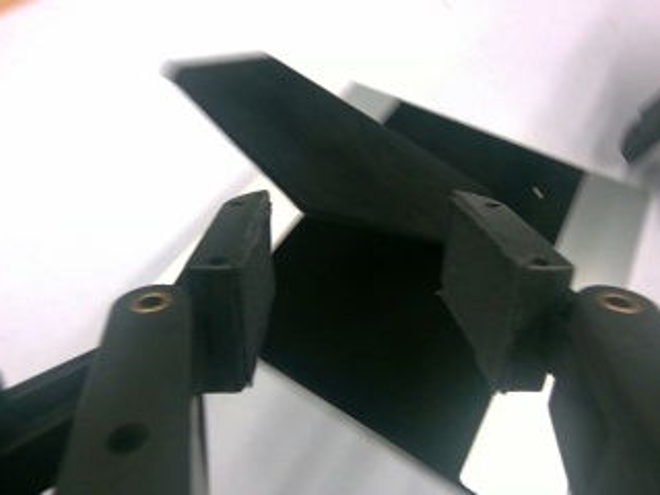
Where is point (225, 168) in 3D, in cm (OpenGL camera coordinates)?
(-5.2, 4.0, -22.6)

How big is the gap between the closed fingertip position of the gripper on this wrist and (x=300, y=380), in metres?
0.076

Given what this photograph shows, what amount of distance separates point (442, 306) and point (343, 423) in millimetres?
60

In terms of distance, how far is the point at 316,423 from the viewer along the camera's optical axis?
15.2cm

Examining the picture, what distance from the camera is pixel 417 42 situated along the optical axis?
29.9cm

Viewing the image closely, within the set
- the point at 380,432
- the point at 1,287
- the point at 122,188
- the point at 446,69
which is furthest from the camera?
the point at 446,69

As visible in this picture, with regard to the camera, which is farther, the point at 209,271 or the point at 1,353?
the point at 1,353

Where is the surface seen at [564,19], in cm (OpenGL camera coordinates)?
(16.8, 16.3, -31.7)

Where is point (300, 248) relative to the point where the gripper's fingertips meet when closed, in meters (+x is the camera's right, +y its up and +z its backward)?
(-0.018, -0.005, -0.087)

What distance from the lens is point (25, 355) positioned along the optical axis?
16.7cm

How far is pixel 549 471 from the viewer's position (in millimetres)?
144

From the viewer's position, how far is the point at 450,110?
25.4 centimetres

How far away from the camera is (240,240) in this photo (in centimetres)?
8.8

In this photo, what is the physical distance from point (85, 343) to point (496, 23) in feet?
1.052

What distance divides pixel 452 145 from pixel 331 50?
0.115 m

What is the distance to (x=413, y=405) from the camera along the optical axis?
0.155 metres

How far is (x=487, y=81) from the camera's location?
0.891 feet

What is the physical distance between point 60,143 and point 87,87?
0.050 m

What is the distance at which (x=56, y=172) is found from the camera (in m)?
0.225

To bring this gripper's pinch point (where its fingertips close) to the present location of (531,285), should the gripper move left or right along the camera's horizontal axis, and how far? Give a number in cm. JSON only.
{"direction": "right", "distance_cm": 2.9}

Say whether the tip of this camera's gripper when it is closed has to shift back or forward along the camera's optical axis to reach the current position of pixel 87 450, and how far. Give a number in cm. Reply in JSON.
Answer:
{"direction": "back", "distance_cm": 5.9}

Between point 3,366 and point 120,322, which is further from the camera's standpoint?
point 3,366

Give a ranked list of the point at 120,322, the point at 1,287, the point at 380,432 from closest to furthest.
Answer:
the point at 120,322
the point at 380,432
the point at 1,287

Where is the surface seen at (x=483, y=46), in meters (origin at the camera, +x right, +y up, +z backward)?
(0.102, 0.134, -0.296)

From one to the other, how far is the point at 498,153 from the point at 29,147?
0.806 ft

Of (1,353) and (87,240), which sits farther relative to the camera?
(87,240)
